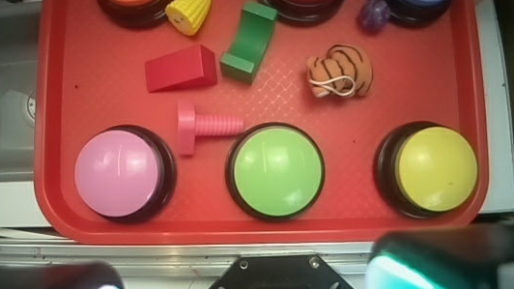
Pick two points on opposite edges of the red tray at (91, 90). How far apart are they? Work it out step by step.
Actual size: about 40.9 cm
Edge pixels: (38, 88), (482, 88)
Size in the image = 482 - 38 = 444 px
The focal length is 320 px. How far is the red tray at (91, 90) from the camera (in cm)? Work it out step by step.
Distance from the camera = focal length * actual size / size in the image = 320 * 40.9 / 444 = 29.5 cm
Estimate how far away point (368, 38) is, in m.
0.296
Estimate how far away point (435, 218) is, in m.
0.275
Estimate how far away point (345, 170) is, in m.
0.289
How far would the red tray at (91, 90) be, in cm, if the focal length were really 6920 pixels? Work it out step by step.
Distance from the camera = focal length * actual size / size in the image = 6920 * 40.9 / 444 = 637.5 cm
